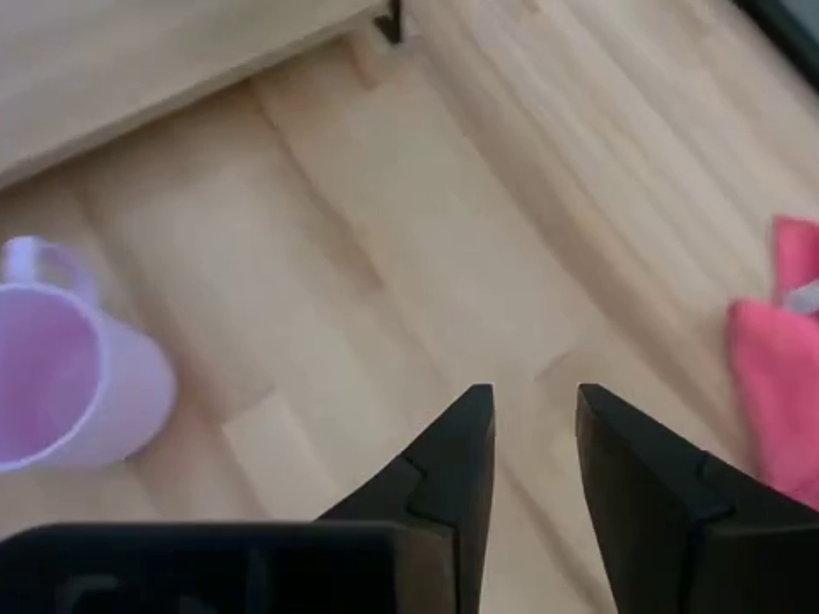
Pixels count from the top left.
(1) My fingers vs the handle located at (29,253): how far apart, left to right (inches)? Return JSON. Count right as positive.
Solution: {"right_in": -9.6}
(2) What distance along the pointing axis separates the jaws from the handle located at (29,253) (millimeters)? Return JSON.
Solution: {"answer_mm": 174}
